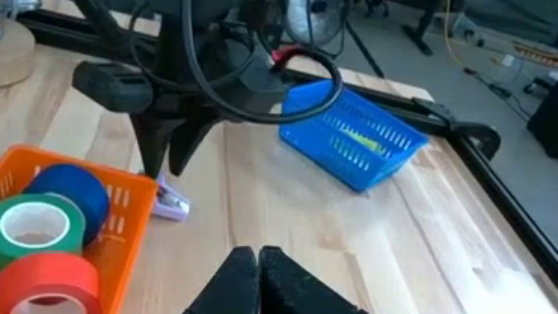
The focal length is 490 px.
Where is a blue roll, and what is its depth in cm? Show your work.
Position in the image: (67, 180)
Endpoints: (42, 169), (103, 223)
Apparent span = √((103 - 42)² + (223 - 169)²) = 81 px
Physical span ≈ 5.8 cm
Distance from the camera = focal length · physical span / apparent span = 490 · 5.8 / 81 = 35.1 cm
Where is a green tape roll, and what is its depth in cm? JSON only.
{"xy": [33, 222], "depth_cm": 31.8}
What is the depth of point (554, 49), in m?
4.26
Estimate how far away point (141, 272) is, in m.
0.37
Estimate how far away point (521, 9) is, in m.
4.43
